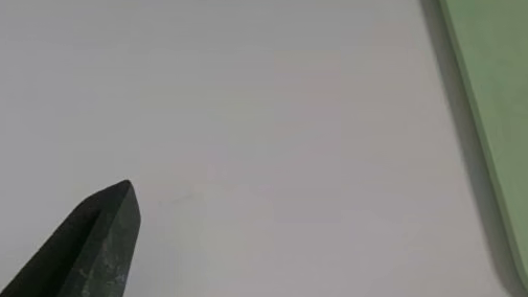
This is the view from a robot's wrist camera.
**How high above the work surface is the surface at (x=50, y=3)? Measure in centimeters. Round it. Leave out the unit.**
0

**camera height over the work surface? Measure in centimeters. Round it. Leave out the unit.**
30

